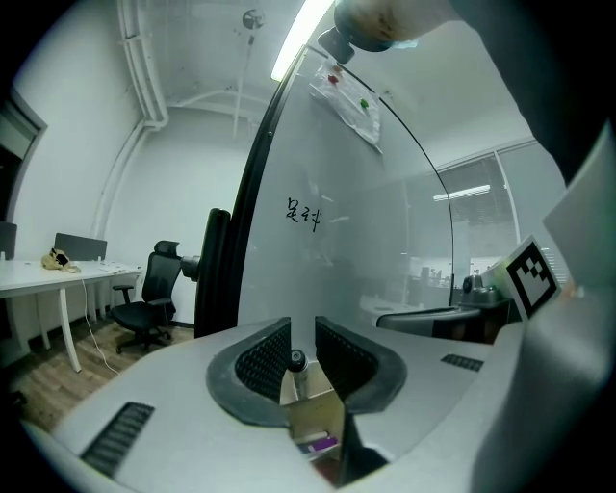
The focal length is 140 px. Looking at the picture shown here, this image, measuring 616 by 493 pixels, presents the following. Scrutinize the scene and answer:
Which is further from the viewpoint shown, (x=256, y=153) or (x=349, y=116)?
(x=349, y=116)

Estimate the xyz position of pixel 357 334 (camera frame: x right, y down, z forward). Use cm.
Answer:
(2.8, 4.9, 7.1)

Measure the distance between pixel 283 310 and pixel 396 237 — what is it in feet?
0.88

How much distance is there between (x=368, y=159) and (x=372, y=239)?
160 millimetres

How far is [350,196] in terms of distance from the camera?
0.21 metres

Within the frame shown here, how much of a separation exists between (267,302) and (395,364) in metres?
0.13

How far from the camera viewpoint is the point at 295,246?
164 mm

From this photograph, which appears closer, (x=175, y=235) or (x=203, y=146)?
(x=175, y=235)

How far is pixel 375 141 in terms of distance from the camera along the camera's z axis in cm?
26.6

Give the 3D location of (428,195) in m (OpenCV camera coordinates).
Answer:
(0.485, -0.202, 0.457)

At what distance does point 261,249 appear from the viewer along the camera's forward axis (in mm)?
145

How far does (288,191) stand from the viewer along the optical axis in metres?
0.16

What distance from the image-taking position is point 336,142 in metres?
0.21

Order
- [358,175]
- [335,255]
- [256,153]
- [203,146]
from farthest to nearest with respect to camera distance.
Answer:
1. [203,146]
2. [358,175]
3. [335,255]
4. [256,153]

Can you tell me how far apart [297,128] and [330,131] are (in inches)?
2.56

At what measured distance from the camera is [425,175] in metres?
0.47

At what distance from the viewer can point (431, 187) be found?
50.2 cm
